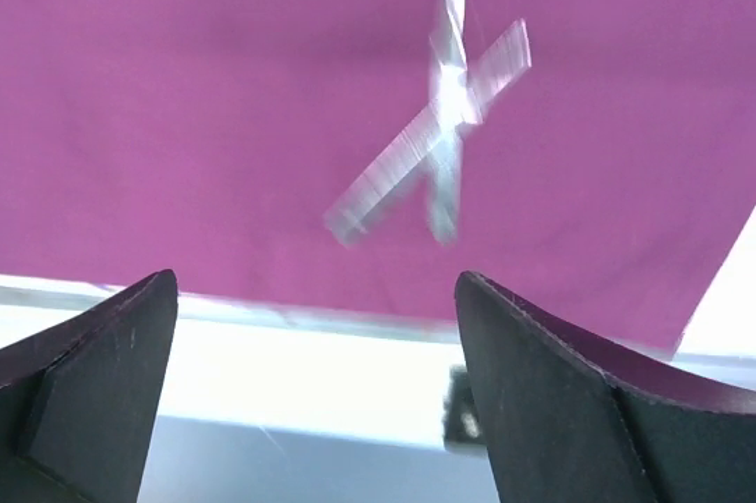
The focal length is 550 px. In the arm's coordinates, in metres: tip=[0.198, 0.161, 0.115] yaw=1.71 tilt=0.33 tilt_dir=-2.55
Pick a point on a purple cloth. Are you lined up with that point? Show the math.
Purple cloth: at (131, 74)
Spot straight below the gripper: (355, 124)
Gap right in the picture ~ -0.099 m
Gap up in the picture ~ 0.018 m
Picture right, in the arm's axes = (cos(yaw), sin(yaw)) = (cos(1.71), sin(1.71)) = (-0.139, 0.990)
Picture up, in the arm's axes = (-sin(yaw), cos(yaw)) = (-0.990, -0.139)
Move = gap right * picture right + gap up * picture up = -0.099 * (-0.139, 0.990) + 0.018 * (-0.990, -0.139) = (-0.004, -0.101) m
Target = tip + move = (0.198, 0.161) + (-0.004, -0.101) = (0.194, 0.060) m
Length of the move = sqrt((-0.004)**2 + (-0.101)**2) = 0.101 m
Lined up (within 0.02 m)? 0.101 >= 0.02, so no
